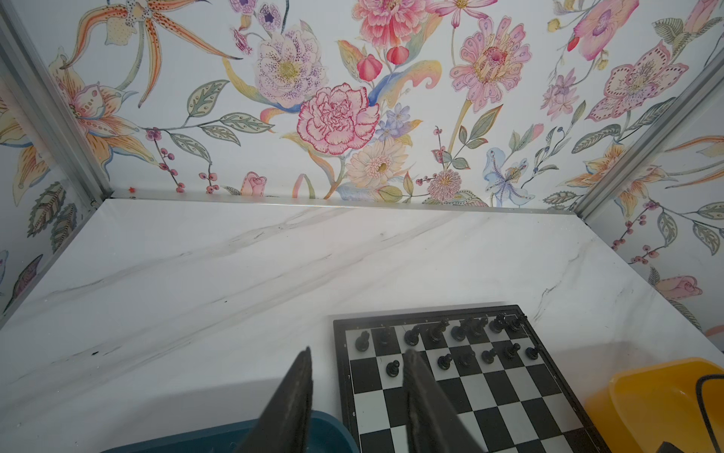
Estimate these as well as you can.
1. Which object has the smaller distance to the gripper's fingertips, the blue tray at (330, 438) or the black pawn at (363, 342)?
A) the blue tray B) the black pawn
A) the blue tray
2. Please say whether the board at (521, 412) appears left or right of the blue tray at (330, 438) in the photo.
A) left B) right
B) right
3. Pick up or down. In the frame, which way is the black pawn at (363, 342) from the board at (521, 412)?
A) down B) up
B) up
